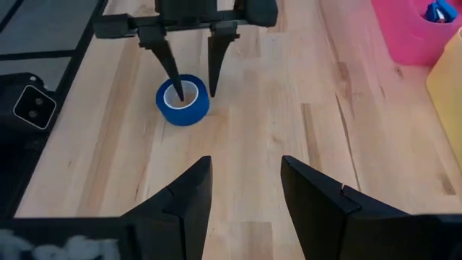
How far should the hand move laterally to line up with the dark blue tape roll?
6.2 cm to the left
Give the along-axis distance from the fingertip plane to the dark blue tape roll.
about 16.2 cm
